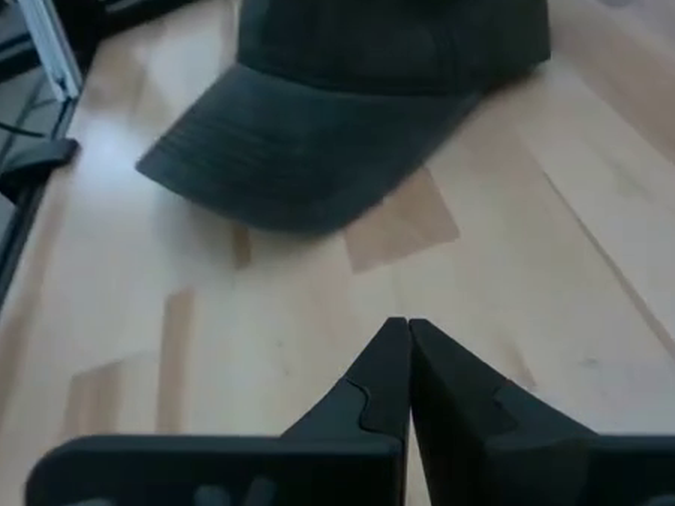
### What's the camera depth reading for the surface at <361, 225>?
approximately 8.6 inches

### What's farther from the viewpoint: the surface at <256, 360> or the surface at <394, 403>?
the surface at <256, 360>

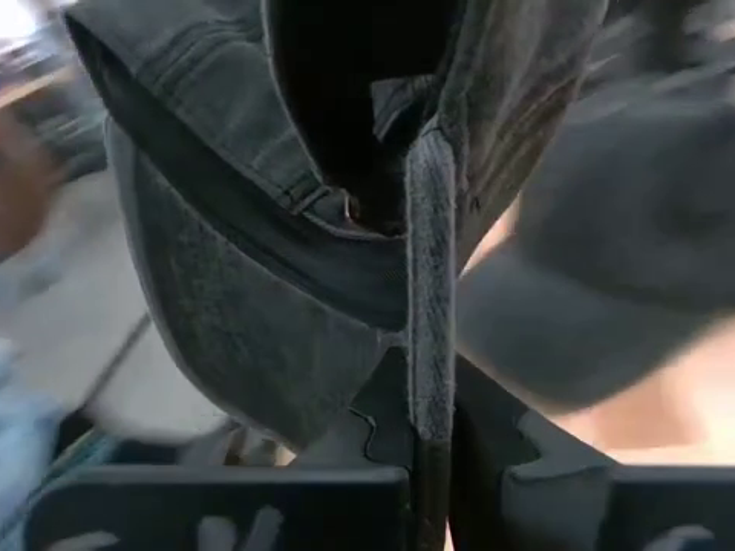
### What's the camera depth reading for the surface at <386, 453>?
approximately 2.4 inches

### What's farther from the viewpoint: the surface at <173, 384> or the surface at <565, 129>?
the surface at <173, 384>

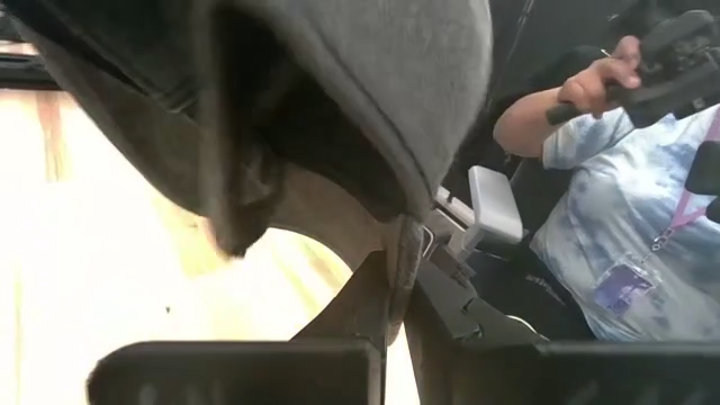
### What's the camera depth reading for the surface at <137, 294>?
approximately 10.0 inches

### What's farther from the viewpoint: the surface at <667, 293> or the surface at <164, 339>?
the surface at <667, 293>

